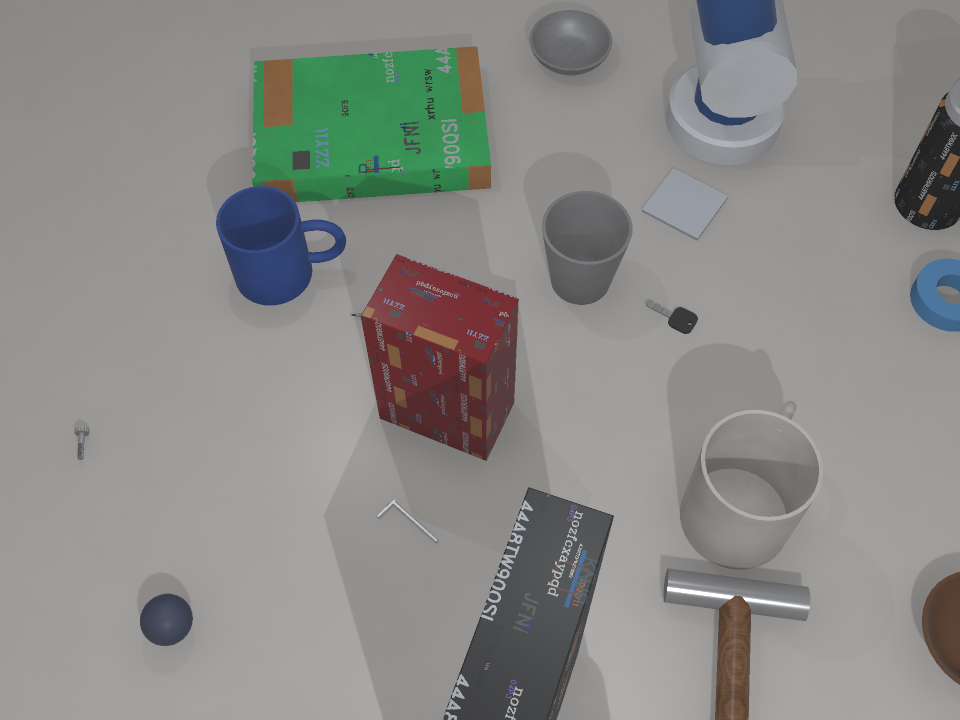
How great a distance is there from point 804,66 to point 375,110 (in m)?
0.453

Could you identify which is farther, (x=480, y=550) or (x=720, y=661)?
(x=480, y=550)

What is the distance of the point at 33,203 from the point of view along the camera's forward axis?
43.46 inches

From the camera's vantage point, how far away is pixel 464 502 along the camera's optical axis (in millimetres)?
947

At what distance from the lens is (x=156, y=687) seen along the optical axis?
0.874 m

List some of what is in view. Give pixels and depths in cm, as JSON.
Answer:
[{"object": "hammer", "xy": [735, 624], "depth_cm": 86.9}, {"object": "book", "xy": [370, 124], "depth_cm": 110.5}]

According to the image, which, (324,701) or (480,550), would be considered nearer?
(324,701)

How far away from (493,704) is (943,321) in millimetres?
634

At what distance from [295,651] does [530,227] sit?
0.451 meters

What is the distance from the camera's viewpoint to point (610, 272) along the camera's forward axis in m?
0.995

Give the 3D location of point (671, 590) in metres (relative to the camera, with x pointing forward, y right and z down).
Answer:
(0.884, 0.150, 0.180)

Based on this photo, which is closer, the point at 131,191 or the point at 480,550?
the point at 480,550

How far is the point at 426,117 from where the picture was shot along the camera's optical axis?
1.109m

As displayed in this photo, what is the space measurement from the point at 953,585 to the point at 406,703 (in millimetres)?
438

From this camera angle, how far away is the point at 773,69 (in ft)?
3.332

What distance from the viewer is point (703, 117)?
1.107 metres

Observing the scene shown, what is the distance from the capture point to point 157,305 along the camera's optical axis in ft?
3.429

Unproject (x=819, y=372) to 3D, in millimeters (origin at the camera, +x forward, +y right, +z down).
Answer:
(1006, 302, 11)
